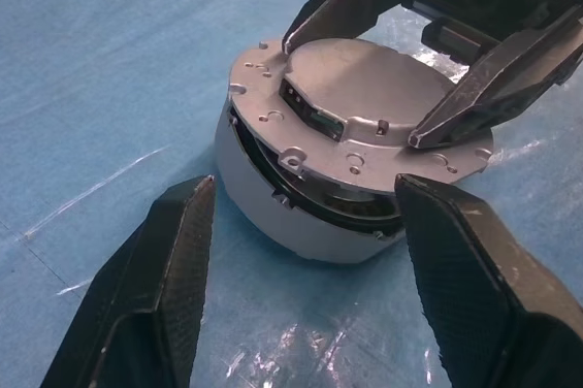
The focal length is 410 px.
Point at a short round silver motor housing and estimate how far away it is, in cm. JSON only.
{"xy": [319, 118], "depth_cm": 12.7}
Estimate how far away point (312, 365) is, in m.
0.133
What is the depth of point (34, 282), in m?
0.135
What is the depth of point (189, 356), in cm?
7.7
